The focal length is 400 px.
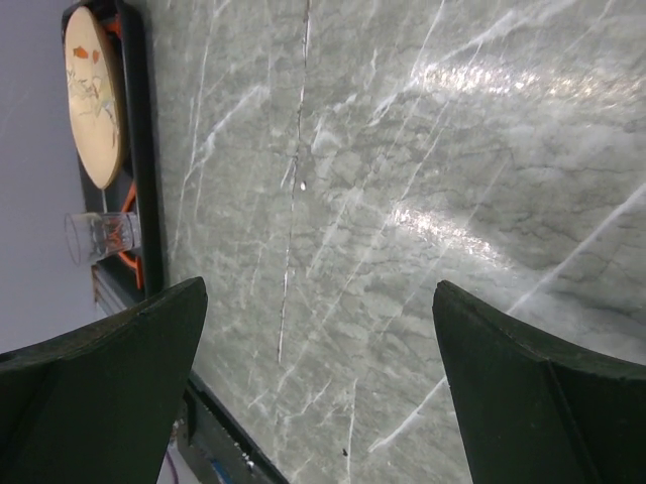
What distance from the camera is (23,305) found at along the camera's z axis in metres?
0.656

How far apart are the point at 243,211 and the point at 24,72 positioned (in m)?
0.484

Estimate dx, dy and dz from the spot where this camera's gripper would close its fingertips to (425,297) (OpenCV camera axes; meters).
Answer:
(0.053, 0.011, 0.052)

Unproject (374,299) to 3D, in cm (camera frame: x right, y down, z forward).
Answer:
(2.5, 3.4, 22.6)

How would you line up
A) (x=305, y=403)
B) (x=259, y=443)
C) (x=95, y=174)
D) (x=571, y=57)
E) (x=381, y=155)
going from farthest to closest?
(x=95, y=174), (x=259, y=443), (x=305, y=403), (x=381, y=155), (x=571, y=57)

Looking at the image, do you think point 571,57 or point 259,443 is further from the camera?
point 259,443

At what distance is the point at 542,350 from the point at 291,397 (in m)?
0.261

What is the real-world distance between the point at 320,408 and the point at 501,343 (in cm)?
22.3

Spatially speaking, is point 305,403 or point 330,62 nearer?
point 330,62

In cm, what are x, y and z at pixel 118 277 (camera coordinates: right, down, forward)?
(-29.7, 5.3, 55.1)

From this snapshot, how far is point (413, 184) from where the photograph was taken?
0.638 feet

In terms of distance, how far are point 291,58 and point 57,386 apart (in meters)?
0.222

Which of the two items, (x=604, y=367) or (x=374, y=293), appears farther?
(x=374, y=293)

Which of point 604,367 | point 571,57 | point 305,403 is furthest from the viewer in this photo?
point 305,403

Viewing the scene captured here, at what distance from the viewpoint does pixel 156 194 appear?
43.4 cm

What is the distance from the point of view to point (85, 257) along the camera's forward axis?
466 mm

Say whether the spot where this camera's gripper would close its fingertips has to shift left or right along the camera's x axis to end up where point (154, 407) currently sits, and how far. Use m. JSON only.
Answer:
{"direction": "left", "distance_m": 0.043}

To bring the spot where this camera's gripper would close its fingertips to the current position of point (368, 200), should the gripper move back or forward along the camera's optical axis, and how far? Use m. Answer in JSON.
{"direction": "forward", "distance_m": 0.068}

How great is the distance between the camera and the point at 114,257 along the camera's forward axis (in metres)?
0.590

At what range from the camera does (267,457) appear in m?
0.355

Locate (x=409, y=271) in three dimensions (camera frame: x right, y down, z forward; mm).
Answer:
(41, 17, 206)

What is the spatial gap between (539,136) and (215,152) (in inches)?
9.92

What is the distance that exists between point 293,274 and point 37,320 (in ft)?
2.089

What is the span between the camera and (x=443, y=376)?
0.660 feet

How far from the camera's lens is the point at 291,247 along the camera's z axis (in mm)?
275

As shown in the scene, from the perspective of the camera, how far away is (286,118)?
256mm

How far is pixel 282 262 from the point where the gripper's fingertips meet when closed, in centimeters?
14.0
